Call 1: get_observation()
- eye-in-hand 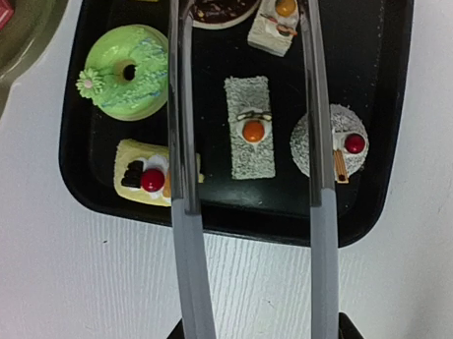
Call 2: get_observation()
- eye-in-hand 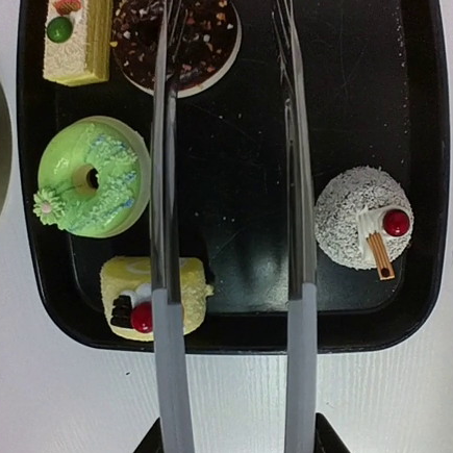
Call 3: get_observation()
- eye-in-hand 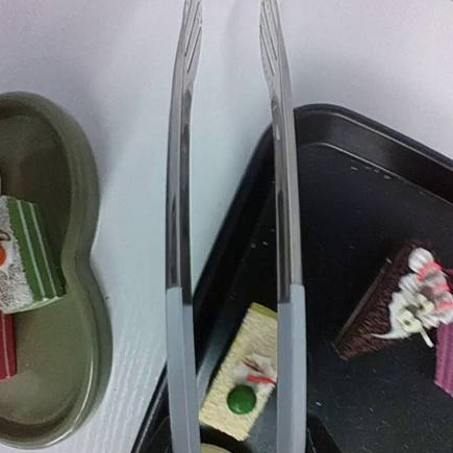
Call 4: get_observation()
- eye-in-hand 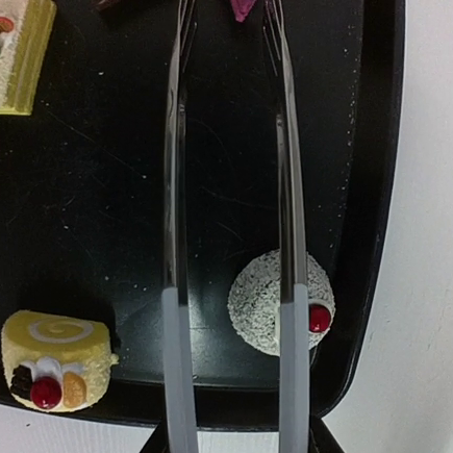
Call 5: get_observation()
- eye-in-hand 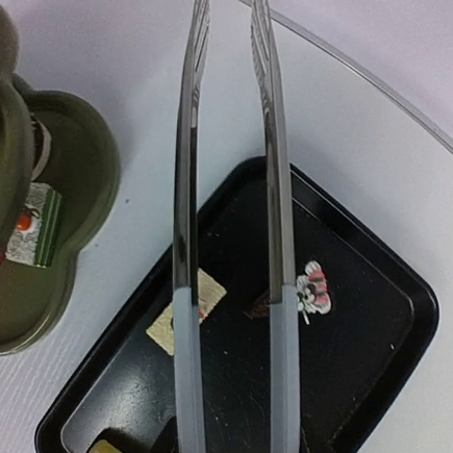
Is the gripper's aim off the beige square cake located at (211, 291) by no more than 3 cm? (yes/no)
No.
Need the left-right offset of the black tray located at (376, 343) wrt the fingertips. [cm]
Right by 12.9 cm.
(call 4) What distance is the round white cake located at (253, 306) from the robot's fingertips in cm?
7.7 cm.
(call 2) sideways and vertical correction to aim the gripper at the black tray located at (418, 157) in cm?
Right by 9.9 cm, then up by 5.5 cm.
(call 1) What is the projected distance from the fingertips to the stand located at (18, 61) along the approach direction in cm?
17.5 cm.
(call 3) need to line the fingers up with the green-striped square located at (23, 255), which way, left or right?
Left.
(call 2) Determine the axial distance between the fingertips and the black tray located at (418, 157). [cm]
12.1 cm.
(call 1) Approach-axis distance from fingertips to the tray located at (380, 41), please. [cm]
19.5 cm.
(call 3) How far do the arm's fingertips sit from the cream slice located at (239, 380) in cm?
7.0 cm.
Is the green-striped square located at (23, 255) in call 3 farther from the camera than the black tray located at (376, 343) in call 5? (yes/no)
No.
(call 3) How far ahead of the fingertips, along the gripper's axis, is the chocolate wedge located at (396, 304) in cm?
7.2 cm.
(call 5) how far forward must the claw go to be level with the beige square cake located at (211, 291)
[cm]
16.4 cm.
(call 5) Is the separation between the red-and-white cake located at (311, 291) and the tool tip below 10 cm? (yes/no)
No.
